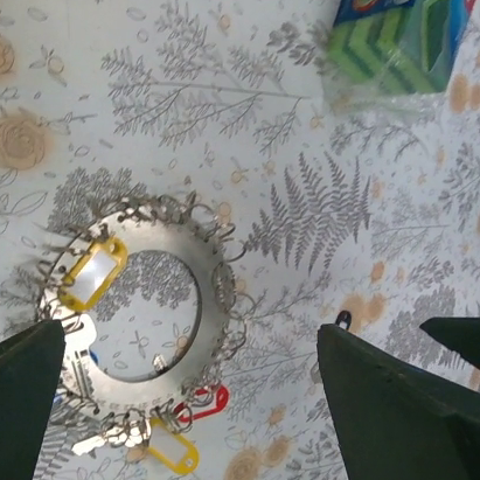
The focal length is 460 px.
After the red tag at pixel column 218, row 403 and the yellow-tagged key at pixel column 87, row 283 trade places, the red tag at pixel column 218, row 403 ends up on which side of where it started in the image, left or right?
Left.
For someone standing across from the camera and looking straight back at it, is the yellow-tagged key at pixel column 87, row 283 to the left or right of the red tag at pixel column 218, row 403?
Right.
